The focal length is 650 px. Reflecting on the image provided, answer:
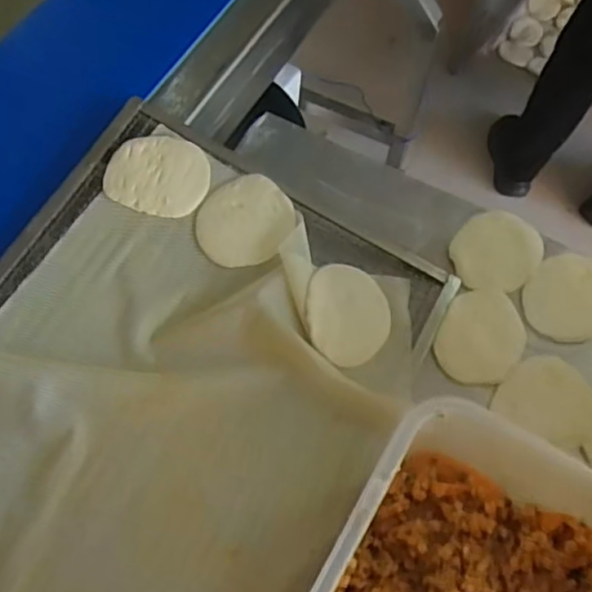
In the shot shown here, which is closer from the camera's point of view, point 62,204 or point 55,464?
point 55,464

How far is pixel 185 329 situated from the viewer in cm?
61.5

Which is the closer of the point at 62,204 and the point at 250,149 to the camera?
the point at 62,204

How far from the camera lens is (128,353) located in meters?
0.59

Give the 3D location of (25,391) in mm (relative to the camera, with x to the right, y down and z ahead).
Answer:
(-233, 82, 545)

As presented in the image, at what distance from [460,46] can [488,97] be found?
159mm

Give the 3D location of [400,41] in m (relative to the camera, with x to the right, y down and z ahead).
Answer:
(0.230, -0.565, 1.457)

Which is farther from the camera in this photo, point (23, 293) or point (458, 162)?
point (458, 162)

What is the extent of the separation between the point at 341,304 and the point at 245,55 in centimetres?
33.0

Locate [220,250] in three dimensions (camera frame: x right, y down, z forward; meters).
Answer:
(-0.075, -0.045, 0.641)

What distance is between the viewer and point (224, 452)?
1.917ft

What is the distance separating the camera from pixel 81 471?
0.55m

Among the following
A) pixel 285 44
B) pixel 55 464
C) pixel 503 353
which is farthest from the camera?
pixel 285 44

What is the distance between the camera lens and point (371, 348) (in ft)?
2.08

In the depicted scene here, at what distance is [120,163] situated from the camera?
0.64 meters

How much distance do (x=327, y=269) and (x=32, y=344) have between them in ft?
0.95

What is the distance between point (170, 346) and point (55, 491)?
0.16 m

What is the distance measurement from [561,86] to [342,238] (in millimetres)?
981

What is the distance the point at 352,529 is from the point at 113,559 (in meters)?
0.22

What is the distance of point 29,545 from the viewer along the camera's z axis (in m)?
0.52

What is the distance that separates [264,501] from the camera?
573 millimetres

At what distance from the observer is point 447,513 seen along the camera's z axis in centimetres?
54.5

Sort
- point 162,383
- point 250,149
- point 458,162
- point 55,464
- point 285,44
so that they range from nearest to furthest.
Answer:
1. point 55,464
2. point 162,383
3. point 250,149
4. point 285,44
5. point 458,162
